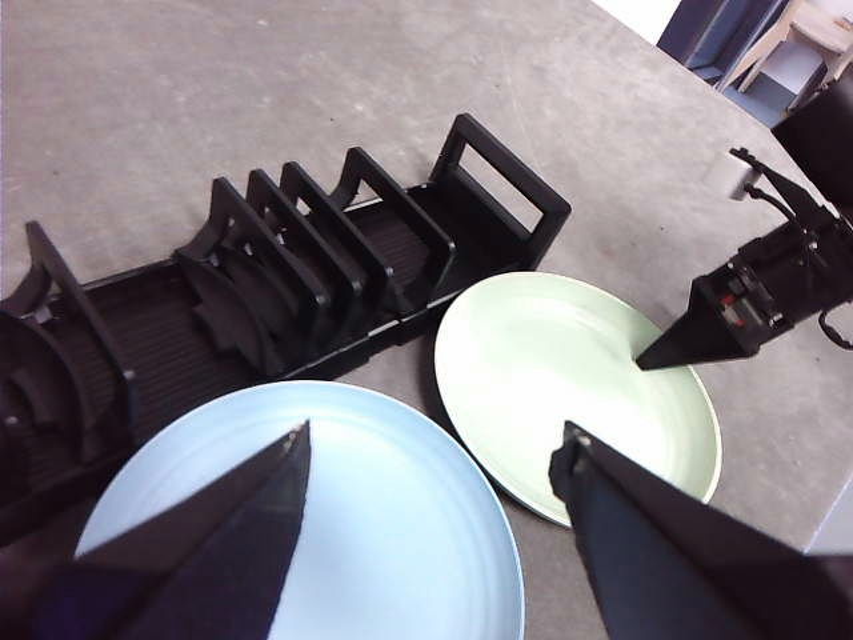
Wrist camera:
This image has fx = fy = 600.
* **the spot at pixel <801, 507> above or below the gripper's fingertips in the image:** Below.
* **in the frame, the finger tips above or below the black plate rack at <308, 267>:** Below.
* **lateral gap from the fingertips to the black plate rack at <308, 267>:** Left: 0.073m.
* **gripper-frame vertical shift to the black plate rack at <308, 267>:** Down: 0.021m.
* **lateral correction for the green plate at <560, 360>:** Right.
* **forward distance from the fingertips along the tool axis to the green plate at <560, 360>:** 0.291m.
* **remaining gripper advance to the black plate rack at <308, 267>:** 0.220m.
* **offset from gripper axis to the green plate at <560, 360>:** Right: 0.091m / down: 0.111m.
